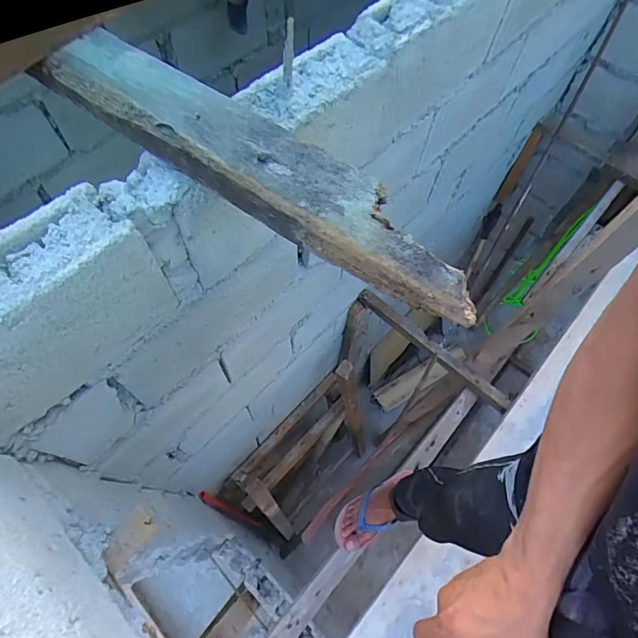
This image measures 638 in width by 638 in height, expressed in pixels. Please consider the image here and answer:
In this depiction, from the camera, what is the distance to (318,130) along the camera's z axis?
604 millimetres

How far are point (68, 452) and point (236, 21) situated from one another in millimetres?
1359

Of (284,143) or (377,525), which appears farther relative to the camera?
(377,525)

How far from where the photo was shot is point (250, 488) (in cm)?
161.8

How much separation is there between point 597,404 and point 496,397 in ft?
3.48

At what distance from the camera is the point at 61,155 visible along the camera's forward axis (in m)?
1.34

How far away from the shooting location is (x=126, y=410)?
744 millimetres

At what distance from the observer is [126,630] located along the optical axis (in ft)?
1.49

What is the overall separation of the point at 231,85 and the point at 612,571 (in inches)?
74.18

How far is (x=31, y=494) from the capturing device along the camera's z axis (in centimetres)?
49.8

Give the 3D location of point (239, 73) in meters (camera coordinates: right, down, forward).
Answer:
(-0.300, -0.931, 1.606)

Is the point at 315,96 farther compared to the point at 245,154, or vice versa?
the point at 315,96

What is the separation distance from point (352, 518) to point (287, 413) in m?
0.78

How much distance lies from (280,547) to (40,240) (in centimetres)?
252.7

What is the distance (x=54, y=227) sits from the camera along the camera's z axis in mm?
458

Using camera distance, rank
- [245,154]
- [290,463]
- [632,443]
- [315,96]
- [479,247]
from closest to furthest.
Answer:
[632,443] → [245,154] → [315,96] → [290,463] → [479,247]

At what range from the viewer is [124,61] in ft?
1.66

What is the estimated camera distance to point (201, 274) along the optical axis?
635mm

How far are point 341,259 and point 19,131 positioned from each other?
51.33 inches

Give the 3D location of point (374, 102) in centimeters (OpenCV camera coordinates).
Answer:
(9.1, -35.3, 69.1)

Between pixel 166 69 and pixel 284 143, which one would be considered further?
pixel 166 69

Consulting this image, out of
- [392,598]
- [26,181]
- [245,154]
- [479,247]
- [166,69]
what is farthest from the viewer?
[479,247]

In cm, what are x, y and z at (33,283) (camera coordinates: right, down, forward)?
(-28.6, -3.5, 42.4)
